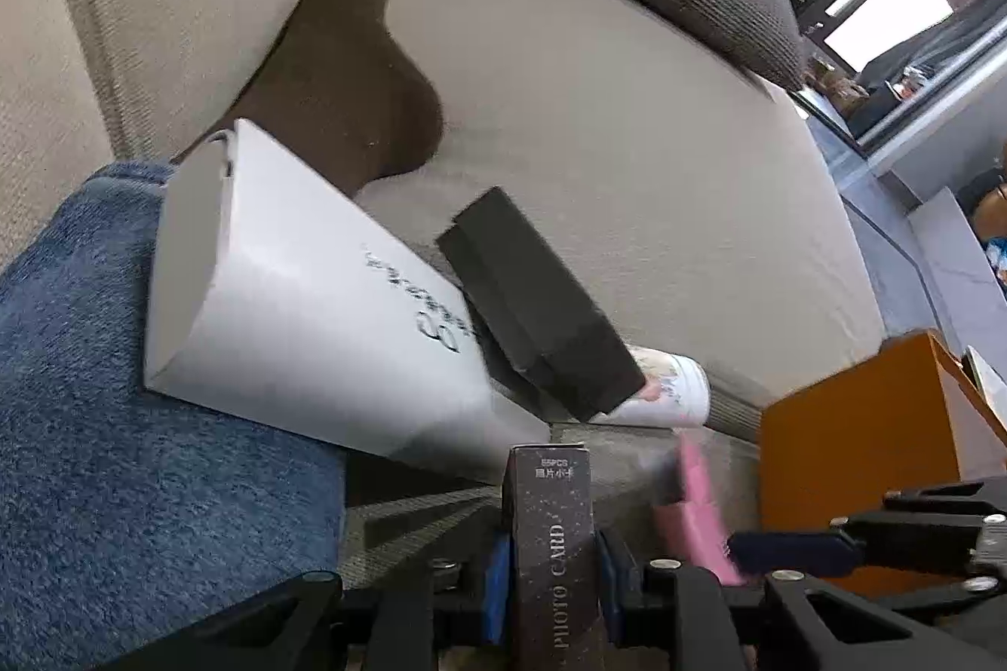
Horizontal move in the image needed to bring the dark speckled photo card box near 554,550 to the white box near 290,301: left.
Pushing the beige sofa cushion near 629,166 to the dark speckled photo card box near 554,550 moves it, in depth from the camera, closer
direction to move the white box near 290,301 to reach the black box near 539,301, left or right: right
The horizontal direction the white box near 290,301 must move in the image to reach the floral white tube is right.
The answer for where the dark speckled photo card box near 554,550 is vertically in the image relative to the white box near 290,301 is down.
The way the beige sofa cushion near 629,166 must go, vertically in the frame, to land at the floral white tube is down.
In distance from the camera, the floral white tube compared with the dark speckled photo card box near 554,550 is farther.
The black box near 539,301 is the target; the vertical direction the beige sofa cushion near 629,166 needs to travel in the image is down.
